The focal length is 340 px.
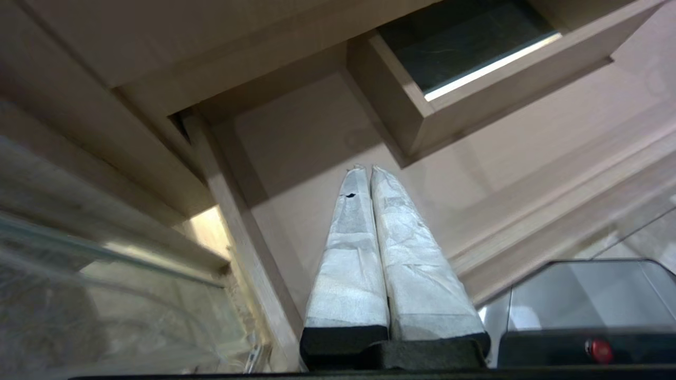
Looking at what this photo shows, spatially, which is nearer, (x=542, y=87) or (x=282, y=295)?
(x=282, y=295)

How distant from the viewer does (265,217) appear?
0.507 meters

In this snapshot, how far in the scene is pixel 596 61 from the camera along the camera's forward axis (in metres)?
0.586

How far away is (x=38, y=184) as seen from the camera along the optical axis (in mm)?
286

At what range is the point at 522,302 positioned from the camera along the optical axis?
490mm

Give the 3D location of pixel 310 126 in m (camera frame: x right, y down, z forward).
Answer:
(-0.045, -0.115, 0.564)

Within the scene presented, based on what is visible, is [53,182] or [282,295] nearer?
[53,182]

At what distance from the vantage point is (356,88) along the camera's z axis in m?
0.589

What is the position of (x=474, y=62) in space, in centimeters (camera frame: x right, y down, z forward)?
(26.5, -26.1, 66.0)

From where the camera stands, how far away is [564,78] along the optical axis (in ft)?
1.905

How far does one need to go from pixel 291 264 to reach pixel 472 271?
0.238 metres

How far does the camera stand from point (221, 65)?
0.349m

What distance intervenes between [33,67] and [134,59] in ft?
0.219

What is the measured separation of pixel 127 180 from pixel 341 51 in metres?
0.378

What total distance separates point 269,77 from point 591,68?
22.08 inches

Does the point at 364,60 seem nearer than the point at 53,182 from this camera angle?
No

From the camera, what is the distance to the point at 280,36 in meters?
0.351

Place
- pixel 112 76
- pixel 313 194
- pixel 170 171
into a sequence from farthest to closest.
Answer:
1. pixel 313 194
2. pixel 170 171
3. pixel 112 76

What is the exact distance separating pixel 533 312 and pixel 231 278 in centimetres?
53.2

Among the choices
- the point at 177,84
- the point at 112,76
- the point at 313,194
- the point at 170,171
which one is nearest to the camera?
the point at 112,76

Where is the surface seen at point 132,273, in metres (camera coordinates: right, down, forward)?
(-0.241, 0.090, 0.401)

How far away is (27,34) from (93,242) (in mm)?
204

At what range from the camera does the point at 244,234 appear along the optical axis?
0.376 metres
